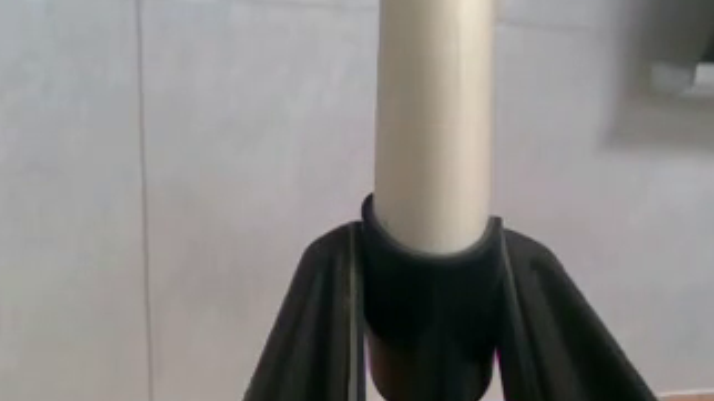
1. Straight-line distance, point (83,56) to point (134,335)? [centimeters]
26.2 cm
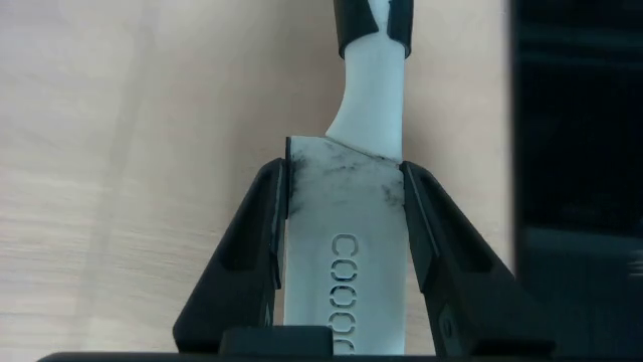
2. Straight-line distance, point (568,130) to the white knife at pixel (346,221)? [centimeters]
15.9 cm
